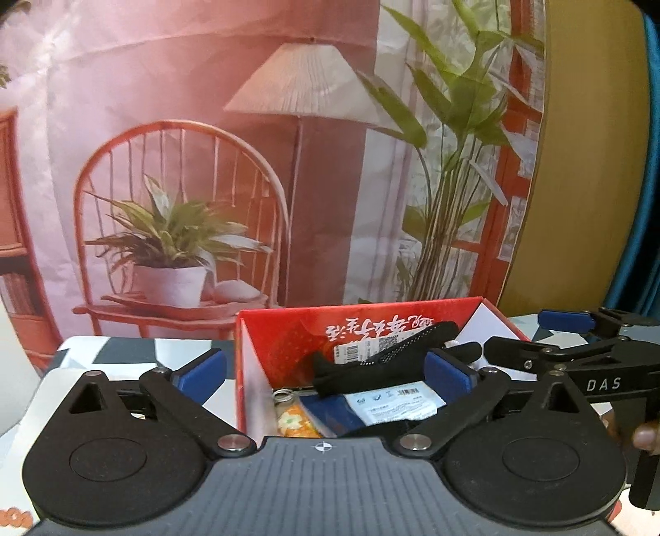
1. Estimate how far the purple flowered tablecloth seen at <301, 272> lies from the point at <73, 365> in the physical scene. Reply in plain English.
There isn't a purple flowered tablecloth in this view.
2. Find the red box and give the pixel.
<288, 330>
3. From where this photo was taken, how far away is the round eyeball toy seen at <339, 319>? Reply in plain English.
I can't find the round eyeball toy in this picture.
